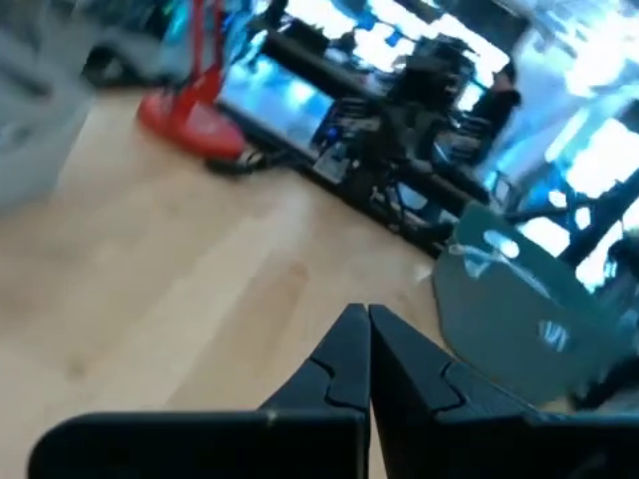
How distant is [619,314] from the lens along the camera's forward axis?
55.6cm

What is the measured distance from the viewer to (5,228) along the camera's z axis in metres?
0.296

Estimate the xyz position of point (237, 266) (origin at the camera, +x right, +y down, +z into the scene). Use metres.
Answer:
(-0.077, 0.026, 0.407)

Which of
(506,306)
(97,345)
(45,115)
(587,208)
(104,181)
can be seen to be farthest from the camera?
(587,208)

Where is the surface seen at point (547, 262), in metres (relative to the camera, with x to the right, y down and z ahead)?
(0.361, 0.037, 0.673)

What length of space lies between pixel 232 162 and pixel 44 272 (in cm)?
30.5

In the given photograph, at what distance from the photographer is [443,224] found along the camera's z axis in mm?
743

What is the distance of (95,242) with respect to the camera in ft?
1.084

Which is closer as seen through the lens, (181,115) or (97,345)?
(97,345)

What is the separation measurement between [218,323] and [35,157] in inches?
6.87

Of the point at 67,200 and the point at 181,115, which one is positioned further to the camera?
the point at 181,115

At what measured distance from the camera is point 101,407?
0.230 metres

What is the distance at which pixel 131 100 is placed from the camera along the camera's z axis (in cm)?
59.8

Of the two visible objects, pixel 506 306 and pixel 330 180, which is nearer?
pixel 506 306

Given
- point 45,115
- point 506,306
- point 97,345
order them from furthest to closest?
1. point 506,306
2. point 45,115
3. point 97,345

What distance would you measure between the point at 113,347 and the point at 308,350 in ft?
0.504

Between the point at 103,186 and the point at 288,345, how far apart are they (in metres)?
0.223

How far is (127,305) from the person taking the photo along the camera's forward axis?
0.297 metres

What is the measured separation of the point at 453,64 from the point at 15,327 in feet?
1.782

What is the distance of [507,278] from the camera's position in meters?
0.450

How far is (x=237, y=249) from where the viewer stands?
0.431m

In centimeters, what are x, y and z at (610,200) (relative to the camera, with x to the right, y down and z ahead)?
(45.9, -6.2, 67.0)

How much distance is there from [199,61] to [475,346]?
1.576 feet
